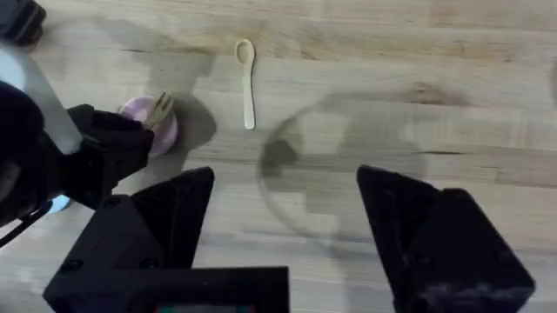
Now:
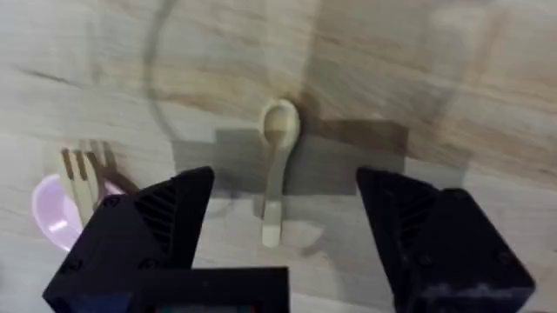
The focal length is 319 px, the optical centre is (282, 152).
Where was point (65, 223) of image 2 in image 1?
hidden
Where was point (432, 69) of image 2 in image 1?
[308, 14]
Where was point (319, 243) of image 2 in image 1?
[279, 124]
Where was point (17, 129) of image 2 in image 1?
[115, 82]
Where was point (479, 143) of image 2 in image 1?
[343, 45]
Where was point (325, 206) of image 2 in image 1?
[277, 97]
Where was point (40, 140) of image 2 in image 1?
[125, 86]
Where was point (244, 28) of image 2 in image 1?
[223, 11]
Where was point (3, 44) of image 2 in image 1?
[116, 39]
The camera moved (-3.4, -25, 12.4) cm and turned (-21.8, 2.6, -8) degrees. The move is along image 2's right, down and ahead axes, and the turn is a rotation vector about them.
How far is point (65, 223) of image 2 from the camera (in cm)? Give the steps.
Same point in image 1: hidden, so can't triangulate
Depth by eye ≈ 23.6 cm
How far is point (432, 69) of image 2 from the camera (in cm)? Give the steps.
Same point in image 1: (308, 14)
Lens distortion: small
Without the rotation = (308, 14) rotated by (21.8, -2.6, 8) degrees = (334, -161)
Parallax in y = -161 - 69 = -230 px
Pixels from centre = -161 - 152 = -313 px
Depth = (focal length × move down - pixels from centre × move ahead) / parallax = (319 × (-25) - (-313) × 12.4) / (-230) = (-7975 - (-3881.2)) / (-230) = -4093.8 / (-230) = 17.8 cm
